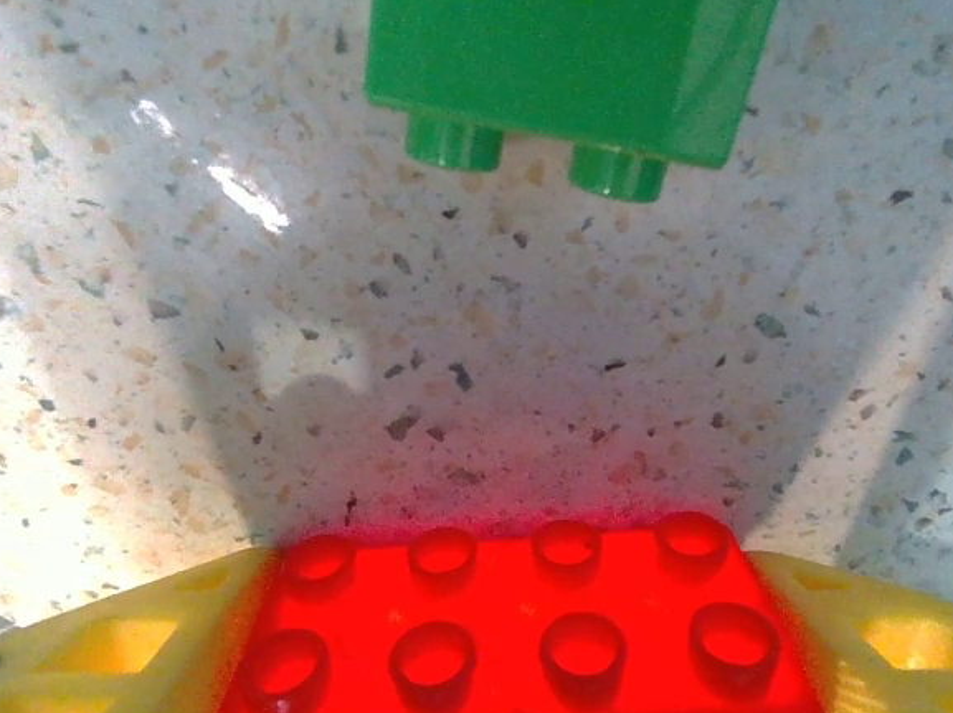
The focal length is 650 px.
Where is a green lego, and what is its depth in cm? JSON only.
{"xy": [613, 48], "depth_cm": 5.2}
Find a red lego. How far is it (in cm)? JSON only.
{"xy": [573, 628], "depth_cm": 7.4}
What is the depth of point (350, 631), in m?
0.076
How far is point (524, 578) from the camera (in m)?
0.082
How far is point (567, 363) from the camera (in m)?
0.080
